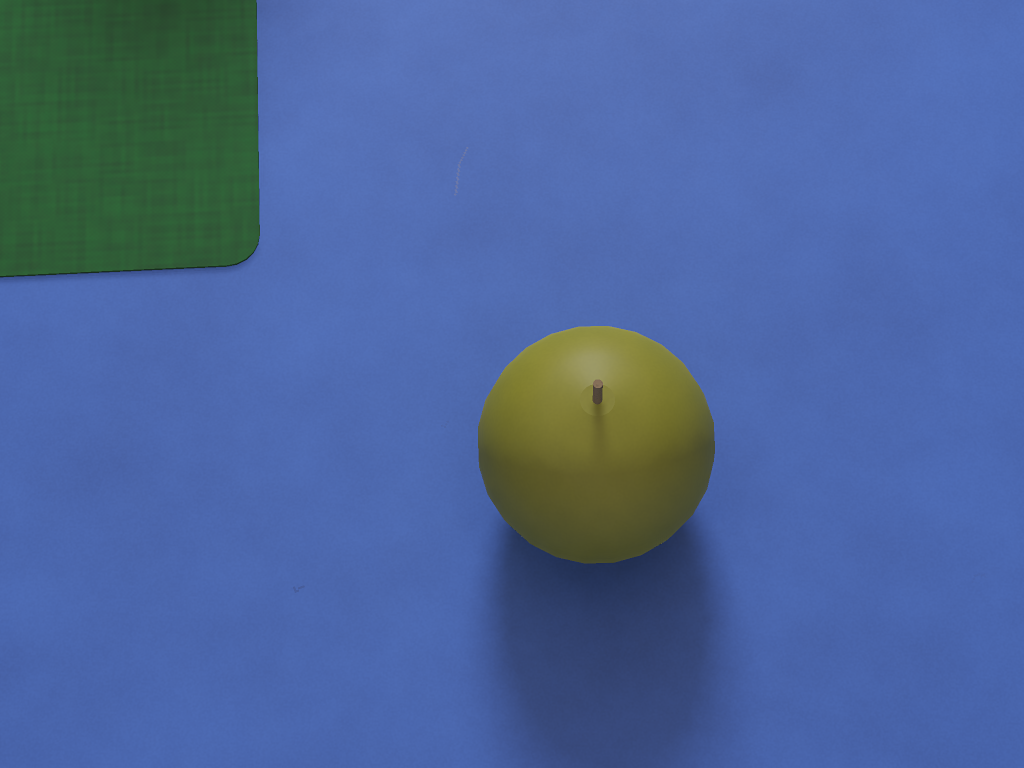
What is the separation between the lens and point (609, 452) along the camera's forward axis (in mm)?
780

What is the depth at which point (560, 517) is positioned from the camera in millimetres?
787

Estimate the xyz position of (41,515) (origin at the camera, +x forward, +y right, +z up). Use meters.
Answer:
(0.836, -0.129, -0.036)

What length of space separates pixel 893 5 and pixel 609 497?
0.20m

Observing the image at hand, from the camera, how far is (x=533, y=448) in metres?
0.78

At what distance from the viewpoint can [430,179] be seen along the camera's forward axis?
2.877ft

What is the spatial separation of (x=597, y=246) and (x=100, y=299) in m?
0.14

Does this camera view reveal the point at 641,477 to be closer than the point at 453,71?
Yes

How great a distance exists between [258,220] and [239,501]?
0.283 ft

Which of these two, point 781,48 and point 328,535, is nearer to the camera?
point 328,535

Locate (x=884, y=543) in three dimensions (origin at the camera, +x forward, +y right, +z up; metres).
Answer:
(0.829, 0.101, -0.043)

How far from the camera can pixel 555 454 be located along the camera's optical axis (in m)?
0.78

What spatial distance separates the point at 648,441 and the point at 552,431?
0.98 inches

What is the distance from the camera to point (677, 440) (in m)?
0.79

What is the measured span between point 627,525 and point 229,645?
115mm

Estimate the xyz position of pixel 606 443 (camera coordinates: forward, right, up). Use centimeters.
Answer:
(78.0, 2.4, -1.5)

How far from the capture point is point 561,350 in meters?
0.80

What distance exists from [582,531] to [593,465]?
0.02 m

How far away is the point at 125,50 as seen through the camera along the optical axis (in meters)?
0.90

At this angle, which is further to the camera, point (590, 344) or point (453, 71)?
point (453, 71)

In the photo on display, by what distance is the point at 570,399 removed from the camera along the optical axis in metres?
0.79
